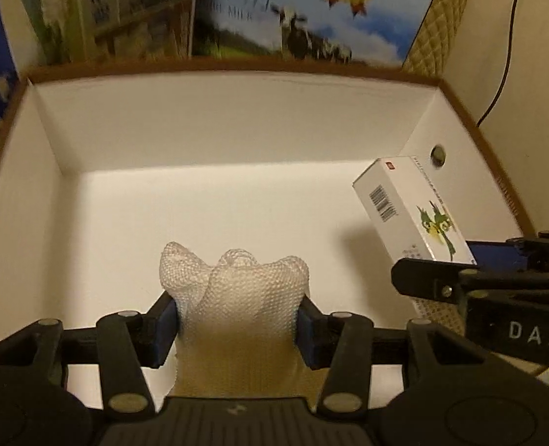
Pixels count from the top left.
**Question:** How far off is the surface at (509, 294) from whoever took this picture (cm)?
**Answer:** 10.5 cm

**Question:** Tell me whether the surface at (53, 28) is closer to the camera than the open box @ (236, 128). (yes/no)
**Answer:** yes

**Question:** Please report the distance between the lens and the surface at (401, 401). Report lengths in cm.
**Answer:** 6.1 cm

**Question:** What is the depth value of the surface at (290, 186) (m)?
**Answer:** 0.337 m

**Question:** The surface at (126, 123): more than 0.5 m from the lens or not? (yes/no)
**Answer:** no

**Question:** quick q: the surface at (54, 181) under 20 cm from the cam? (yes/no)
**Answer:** no

